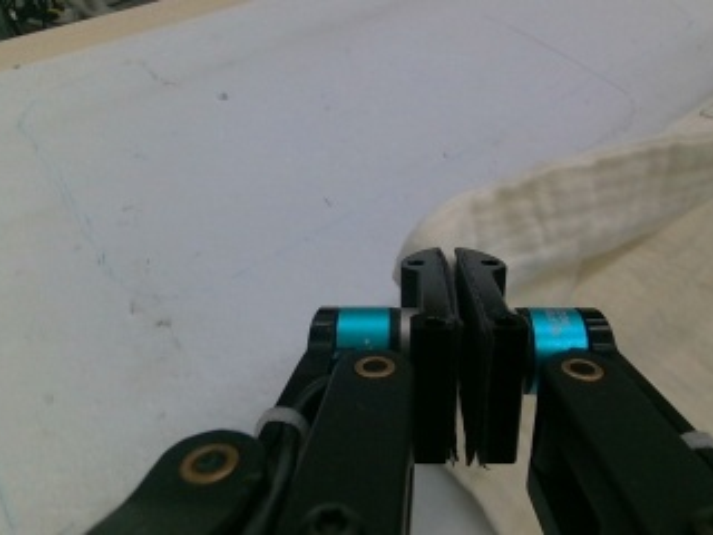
| camera depth of point (36, 375) | 176 millimeters |
| point (497, 143) distance to camera | 246 millimeters |
| camera-nearest of point (386, 203) and the cream cloth at (645, 212) | the cream cloth at (645, 212) |
